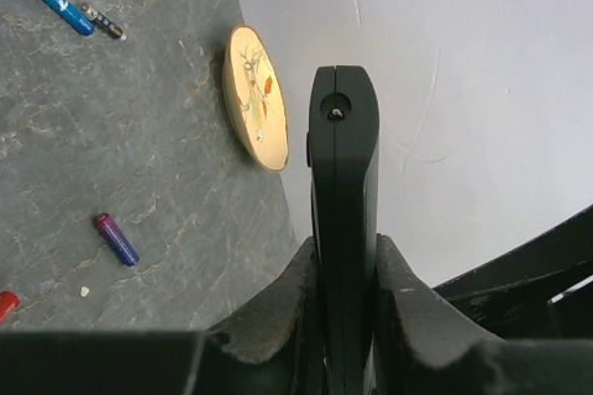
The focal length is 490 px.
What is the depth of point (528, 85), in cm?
73.2
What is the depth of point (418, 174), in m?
0.773
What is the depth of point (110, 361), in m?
0.033
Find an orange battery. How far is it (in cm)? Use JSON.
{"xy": [6, 301], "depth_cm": 23.3}
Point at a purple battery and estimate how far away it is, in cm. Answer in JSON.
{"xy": [105, 224], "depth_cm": 31.9}
